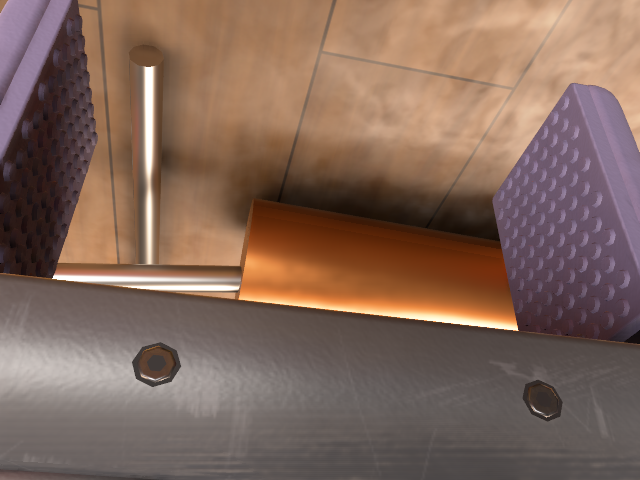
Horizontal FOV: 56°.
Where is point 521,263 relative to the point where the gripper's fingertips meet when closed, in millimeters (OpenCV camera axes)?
(43, 32, 1)

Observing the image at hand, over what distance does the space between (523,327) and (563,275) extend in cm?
1.8

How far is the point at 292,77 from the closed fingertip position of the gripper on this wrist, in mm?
300

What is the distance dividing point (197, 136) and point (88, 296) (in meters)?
0.41

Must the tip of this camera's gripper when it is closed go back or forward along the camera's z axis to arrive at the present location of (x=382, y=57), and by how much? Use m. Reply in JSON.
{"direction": "forward", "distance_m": 0.273}

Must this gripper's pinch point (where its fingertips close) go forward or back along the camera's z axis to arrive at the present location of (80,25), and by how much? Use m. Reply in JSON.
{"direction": "back", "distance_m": 0.020}

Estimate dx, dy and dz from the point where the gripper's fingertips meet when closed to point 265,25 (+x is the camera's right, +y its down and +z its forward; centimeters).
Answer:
(-3.5, -10.9, 25.3)

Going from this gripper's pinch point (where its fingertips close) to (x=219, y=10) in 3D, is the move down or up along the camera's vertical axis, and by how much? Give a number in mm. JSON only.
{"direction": "up", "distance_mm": 115}

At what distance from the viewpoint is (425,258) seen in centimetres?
48.6

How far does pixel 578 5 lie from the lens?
0.37m

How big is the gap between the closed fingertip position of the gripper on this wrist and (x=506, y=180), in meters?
0.05

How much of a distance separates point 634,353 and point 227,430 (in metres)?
0.05

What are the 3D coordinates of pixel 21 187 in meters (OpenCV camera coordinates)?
(-0.044, -0.008, 0.089)

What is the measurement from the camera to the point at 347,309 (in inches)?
18.71

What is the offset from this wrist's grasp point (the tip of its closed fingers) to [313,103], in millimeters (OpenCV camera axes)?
(-5, -71, 306)

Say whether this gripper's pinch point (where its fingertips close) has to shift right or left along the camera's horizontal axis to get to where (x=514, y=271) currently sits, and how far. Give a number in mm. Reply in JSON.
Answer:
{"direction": "right", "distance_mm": 43}

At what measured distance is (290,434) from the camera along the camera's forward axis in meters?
0.06

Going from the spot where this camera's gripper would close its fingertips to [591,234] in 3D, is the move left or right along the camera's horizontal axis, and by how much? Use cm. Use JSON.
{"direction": "right", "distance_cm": 4.8}

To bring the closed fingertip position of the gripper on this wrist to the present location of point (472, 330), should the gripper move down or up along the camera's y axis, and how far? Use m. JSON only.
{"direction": "down", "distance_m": 0.038}

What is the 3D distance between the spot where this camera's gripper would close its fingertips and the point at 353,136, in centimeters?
33.8
